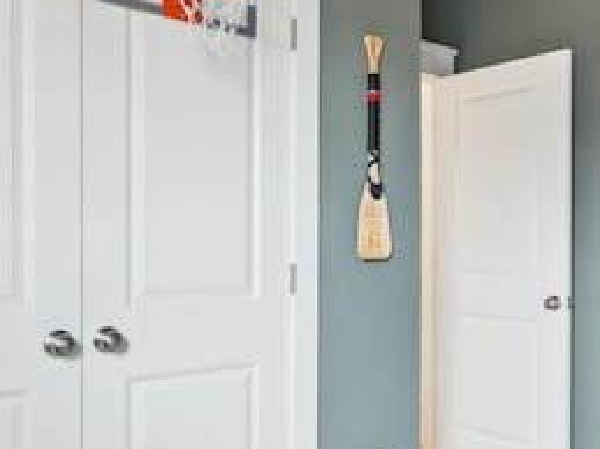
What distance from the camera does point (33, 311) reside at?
1.70 m

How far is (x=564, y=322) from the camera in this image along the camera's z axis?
3.05 meters

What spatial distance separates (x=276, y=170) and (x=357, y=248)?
397mm

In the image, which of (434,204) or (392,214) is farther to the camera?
(434,204)

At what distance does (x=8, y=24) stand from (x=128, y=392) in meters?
0.90

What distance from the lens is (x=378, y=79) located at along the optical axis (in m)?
2.37

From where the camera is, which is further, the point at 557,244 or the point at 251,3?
the point at 557,244

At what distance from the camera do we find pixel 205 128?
1.98 metres

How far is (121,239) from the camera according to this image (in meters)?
1.83

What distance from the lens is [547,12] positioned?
3.30 metres

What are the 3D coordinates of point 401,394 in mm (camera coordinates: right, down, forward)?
(355, 587, 2433)

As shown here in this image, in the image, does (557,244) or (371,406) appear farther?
(557,244)

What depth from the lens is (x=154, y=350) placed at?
188cm

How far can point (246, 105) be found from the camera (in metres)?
2.06

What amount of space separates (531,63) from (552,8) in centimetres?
32

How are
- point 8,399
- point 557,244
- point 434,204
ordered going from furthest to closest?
1. point 434,204
2. point 557,244
3. point 8,399

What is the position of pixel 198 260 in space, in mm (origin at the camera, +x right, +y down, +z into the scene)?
(-266, 98, 1964)

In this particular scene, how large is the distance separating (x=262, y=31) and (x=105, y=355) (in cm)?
99

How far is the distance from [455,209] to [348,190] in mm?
1385

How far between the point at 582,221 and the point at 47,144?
2.33 m

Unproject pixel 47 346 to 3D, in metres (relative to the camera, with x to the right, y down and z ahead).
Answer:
(-0.57, 0.28, 1.71)

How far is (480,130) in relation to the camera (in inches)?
135

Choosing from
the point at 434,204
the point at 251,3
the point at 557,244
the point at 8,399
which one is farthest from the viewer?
the point at 434,204
